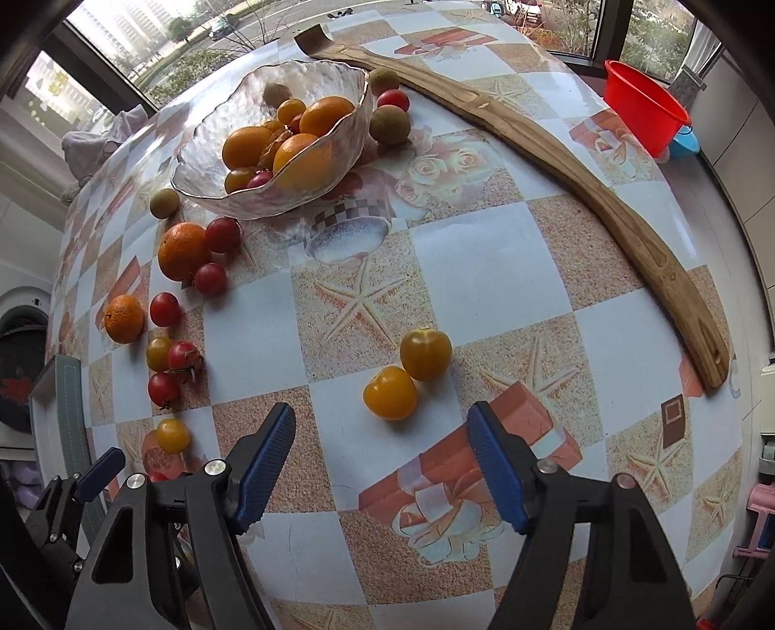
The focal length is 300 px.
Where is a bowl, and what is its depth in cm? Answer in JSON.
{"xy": [327, 160], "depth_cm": 12.3}
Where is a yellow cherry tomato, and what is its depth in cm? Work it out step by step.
Location: (391, 392)
Edges: (374, 377), (410, 413)
Apparent span = sqrt((410 - 374)^2 + (413 - 377)^2) = 51 px
Physical span ≈ 2.1 cm
Distance from the camera = focal length * physical span / apparent span = 300 * 2.1 / 51 = 12.4 cm
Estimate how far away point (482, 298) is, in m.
0.131
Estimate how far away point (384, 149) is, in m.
0.160
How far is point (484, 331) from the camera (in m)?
0.128
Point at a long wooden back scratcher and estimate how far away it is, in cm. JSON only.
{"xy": [450, 92], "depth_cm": 14.9}
